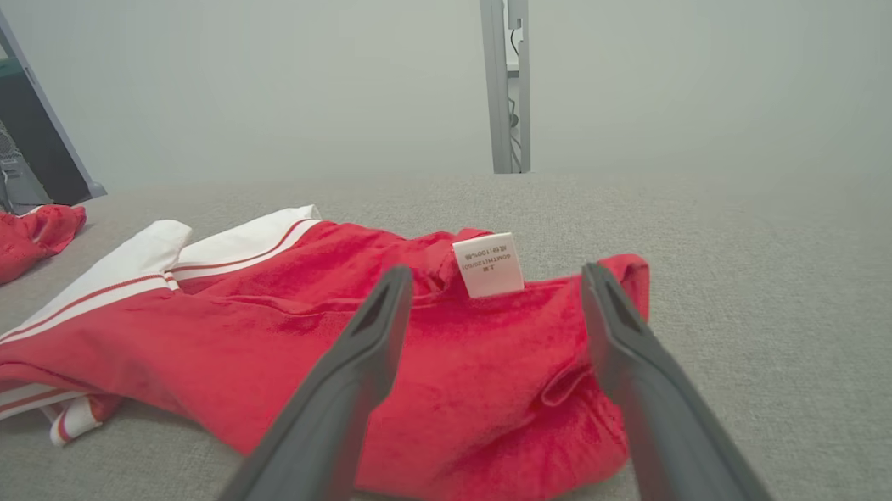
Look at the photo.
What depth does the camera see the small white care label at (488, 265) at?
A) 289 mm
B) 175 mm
B) 175 mm
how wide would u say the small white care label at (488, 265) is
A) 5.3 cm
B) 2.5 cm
B) 2.5 cm
